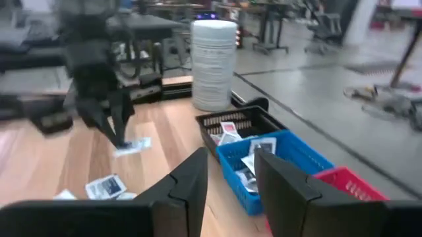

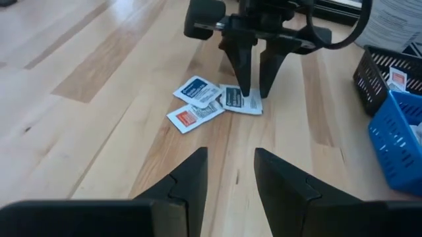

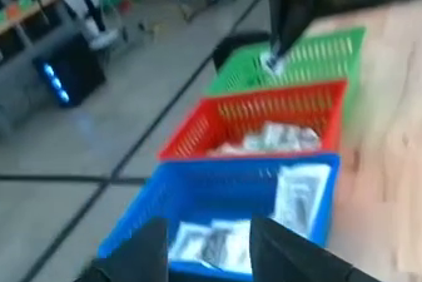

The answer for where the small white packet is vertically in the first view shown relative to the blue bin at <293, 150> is down.
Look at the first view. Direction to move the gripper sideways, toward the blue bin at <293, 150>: right.
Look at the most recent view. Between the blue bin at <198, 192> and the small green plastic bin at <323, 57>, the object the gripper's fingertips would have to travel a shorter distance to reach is the blue bin.
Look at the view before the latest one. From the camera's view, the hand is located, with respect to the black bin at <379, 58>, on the left.
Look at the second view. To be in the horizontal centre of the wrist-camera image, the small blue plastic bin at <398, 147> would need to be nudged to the left.
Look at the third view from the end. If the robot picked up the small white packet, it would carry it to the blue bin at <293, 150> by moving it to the right in the frame.
